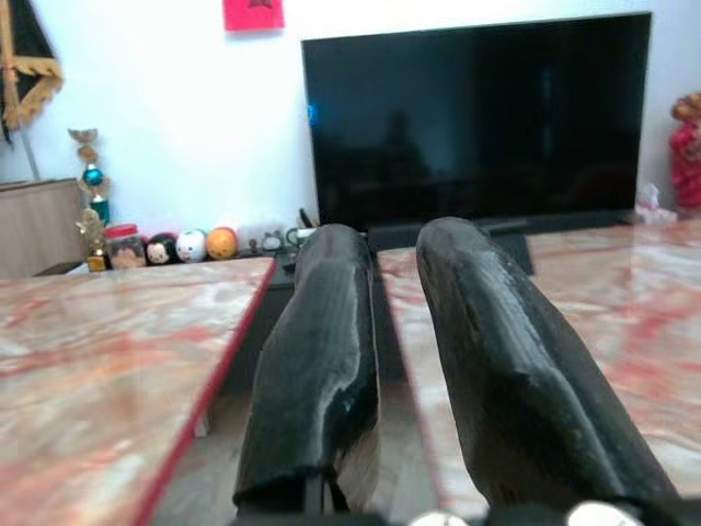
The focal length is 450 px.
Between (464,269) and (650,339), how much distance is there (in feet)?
1.563

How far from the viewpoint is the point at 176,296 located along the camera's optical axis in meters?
0.728

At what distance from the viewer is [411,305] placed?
0.594 metres

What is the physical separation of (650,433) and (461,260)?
1.097 feet

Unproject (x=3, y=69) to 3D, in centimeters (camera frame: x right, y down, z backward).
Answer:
(-109.2, -60.4, -138.6)

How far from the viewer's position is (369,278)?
0.081 metres

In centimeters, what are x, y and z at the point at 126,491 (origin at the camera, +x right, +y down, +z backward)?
(-15.7, 16.2, -30.9)

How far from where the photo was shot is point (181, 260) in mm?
1510

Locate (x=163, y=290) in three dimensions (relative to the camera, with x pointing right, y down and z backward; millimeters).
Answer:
(-324, 53, -765)

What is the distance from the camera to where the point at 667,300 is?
528mm

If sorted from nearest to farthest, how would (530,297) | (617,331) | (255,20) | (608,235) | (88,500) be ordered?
(530,297) < (88,500) < (617,331) < (608,235) < (255,20)

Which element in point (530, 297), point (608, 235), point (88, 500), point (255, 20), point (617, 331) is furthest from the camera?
point (255, 20)

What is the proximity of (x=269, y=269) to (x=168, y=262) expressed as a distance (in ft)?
2.675

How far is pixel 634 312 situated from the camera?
504 millimetres

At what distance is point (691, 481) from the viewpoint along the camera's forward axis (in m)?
0.273

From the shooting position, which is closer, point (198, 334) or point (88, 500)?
point (88, 500)

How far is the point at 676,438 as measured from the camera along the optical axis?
1.010 feet

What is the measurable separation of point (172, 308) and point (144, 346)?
0.131 m

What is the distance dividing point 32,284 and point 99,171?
0.725 m

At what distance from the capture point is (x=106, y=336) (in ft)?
1.909

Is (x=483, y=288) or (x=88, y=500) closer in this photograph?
(x=483, y=288)

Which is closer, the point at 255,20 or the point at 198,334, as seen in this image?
the point at 198,334

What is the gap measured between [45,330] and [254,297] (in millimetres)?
295
